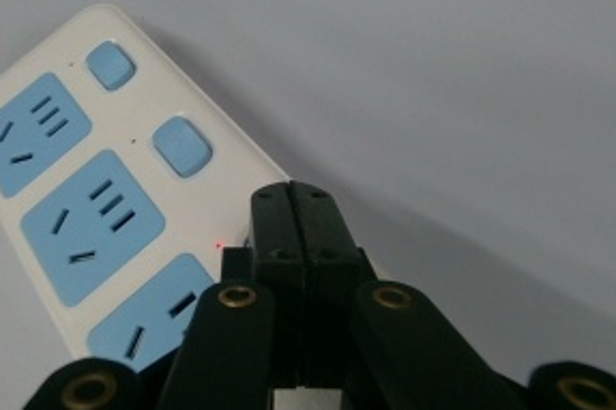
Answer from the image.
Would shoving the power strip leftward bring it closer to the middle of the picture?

no

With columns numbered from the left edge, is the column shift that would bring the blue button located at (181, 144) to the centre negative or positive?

positive

